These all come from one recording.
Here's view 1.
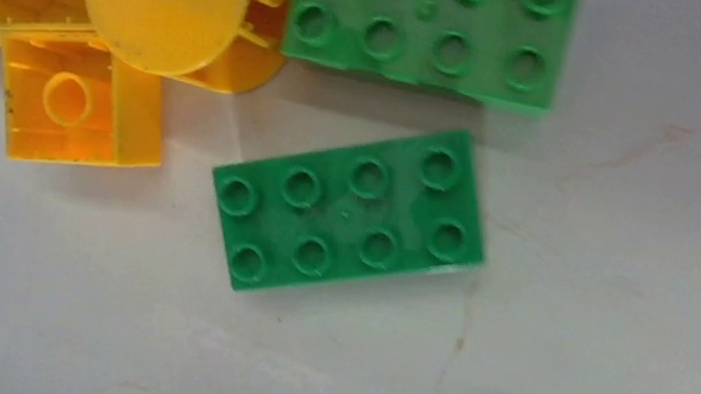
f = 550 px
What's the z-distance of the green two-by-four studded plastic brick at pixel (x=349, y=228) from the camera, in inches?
5.0 inches
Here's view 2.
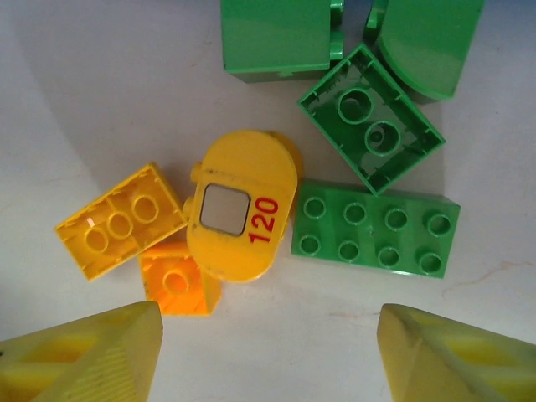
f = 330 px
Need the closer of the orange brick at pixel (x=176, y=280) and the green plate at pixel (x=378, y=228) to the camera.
the green plate
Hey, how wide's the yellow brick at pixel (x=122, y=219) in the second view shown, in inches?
1.2 inches
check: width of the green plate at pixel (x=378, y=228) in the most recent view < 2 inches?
yes
